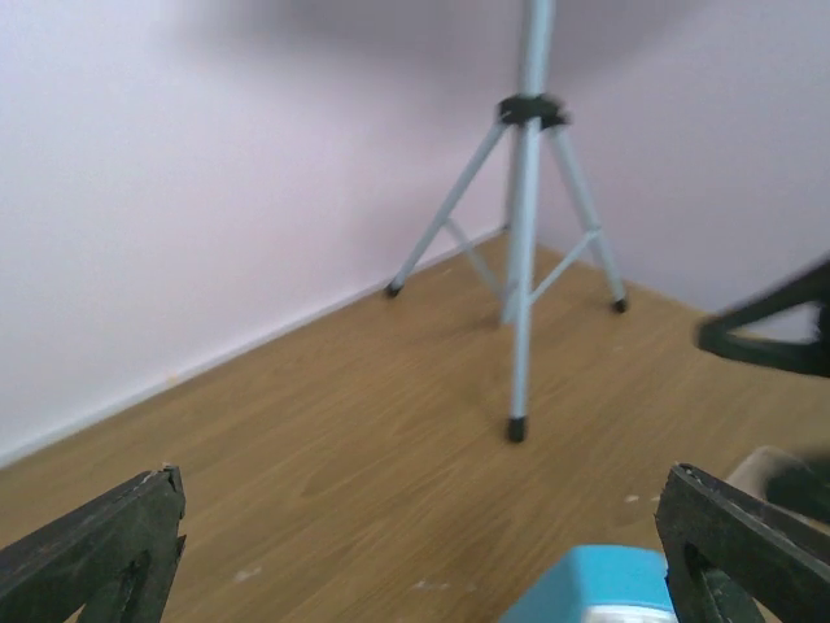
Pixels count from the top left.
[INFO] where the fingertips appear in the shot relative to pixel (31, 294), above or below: Below.
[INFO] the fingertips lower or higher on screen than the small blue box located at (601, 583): Higher.
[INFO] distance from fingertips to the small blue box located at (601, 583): 5.6 in.
